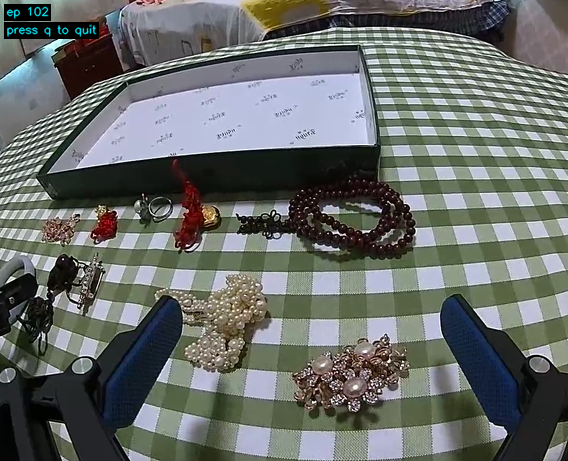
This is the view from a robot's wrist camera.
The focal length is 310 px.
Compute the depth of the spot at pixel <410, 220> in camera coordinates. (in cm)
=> 17.0 cm.
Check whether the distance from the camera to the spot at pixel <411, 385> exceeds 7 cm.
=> Yes.
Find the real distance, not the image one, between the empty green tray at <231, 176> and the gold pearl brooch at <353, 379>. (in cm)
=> 15.4 cm.
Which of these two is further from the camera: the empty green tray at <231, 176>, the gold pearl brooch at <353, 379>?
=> The empty green tray.
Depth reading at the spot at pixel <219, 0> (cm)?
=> 61.3 cm.
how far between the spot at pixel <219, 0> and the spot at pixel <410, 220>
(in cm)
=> 75.5 cm.
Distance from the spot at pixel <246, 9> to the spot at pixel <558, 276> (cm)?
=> 68.4 cm.
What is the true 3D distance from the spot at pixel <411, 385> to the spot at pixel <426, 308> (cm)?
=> 4.2 cm.
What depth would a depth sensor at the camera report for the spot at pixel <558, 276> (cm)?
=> 13.4 cm.
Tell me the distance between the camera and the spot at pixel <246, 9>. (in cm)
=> 53.5 cm.
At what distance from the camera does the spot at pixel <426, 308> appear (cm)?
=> 14.7 cm.
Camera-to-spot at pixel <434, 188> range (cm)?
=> 19.9 cm.
